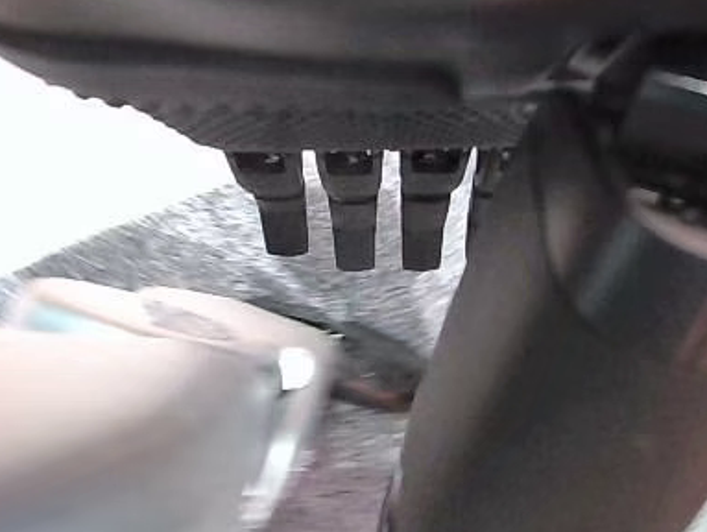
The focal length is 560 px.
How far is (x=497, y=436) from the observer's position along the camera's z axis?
0.214 feet

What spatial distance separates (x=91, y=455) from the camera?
0.097 meters

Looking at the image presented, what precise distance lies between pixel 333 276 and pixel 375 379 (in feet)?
0.335

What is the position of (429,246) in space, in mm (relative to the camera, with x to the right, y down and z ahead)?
(27, -7, 198)

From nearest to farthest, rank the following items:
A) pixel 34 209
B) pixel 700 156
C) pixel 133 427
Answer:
pixel 700 156 < pixel 133 427 < pixel 34 209

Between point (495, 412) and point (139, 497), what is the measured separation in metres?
0.076

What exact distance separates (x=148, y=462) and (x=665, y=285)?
0.102 meters

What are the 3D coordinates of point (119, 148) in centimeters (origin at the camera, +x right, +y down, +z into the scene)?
(-20.6, -10.3, 51.0)

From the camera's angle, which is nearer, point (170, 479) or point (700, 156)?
point (700, 156)

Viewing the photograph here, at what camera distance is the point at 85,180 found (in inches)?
19.89

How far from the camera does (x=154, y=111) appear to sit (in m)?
0.075

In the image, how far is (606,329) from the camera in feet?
0.174

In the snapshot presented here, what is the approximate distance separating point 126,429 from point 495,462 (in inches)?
3.01

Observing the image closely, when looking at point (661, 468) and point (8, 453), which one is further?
point (8, 453)

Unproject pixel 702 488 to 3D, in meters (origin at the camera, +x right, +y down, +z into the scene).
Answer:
(0.040, 0.025, 0.061)

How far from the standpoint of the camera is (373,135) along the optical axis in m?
0.081

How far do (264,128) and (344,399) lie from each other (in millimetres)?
418

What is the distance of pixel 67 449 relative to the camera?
92 millimetres

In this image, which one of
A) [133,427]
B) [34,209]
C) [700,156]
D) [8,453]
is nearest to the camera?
[700,156]

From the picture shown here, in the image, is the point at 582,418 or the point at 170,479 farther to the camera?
the point at 170,479

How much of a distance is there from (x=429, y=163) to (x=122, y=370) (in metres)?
0.086

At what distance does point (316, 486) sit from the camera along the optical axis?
1.598 ft

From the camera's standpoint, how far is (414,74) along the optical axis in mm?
56
